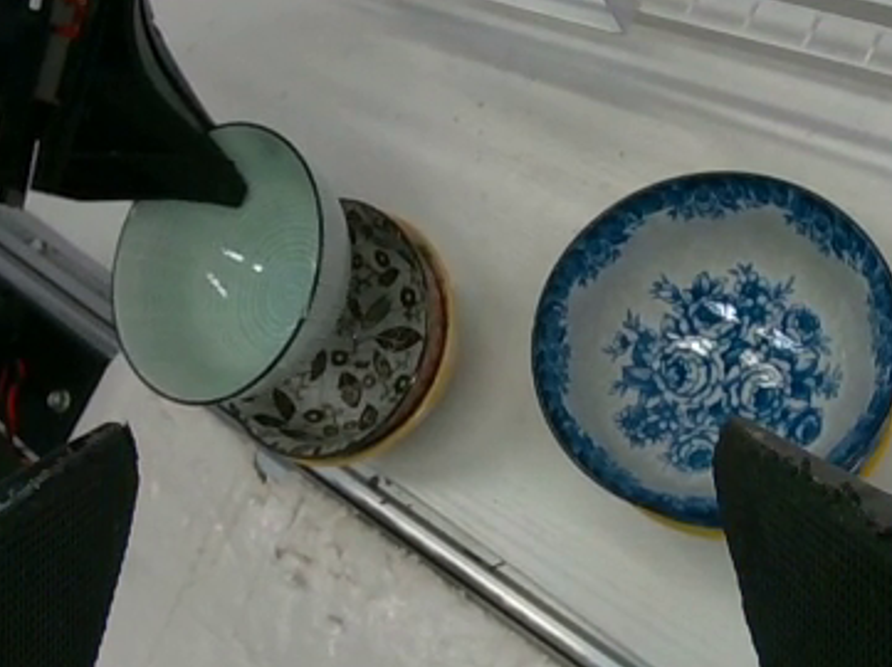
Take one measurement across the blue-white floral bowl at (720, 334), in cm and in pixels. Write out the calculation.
True size ~ 11.6 cm
Edges: (545, 415), (891, 269)
Size in pixels = sqrt((891 - 545)**2 + (415 - 269)**2) = 376 px
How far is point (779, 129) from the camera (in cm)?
42.5
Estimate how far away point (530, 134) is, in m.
0.485
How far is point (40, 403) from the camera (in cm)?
57.5
